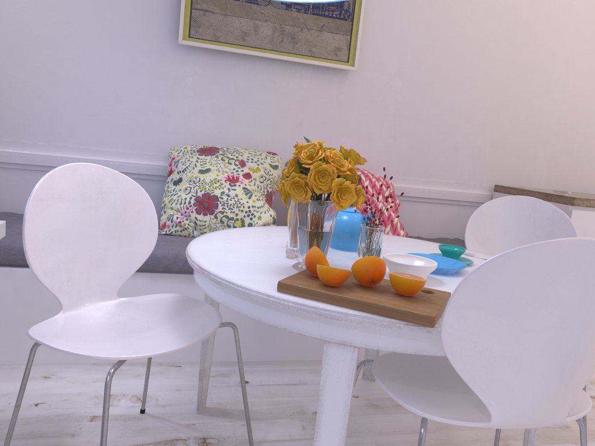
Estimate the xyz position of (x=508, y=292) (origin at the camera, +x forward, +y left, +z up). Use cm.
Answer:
(95, -39, -13)

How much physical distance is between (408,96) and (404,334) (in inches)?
88.5

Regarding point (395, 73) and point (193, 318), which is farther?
point (395, 73)

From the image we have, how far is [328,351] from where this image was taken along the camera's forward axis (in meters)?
1.10

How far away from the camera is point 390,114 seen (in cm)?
303

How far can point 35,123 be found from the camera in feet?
8.35

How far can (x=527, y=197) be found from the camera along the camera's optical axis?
2204 mm

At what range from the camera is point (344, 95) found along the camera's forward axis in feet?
9.63

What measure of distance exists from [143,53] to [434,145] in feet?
5.72

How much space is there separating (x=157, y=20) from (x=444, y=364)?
2.18 m

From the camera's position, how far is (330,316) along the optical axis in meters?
1.06

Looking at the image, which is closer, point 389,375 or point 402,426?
point 389,375

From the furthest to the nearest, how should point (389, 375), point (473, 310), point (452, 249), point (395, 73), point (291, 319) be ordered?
point (395, 73)
point (452, 249)
point (389, 375)
point (291, 319)
point (473, 310)

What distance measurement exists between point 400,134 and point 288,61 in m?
0.79

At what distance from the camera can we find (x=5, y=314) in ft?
6.44

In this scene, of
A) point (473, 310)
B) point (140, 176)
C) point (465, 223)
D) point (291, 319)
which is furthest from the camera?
point (465, 223)

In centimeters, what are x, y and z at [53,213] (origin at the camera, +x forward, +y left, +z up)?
(135, 64, 3)

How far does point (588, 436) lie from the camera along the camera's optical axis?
6.31ft

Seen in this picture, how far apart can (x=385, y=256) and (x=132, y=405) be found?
41.7 inches

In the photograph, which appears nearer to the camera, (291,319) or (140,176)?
(291,319)

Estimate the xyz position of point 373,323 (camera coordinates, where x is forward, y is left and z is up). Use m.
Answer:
(1.04, -0.15, -0.20)

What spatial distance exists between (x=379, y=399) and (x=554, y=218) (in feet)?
3.41

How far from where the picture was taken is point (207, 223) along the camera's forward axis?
235cm
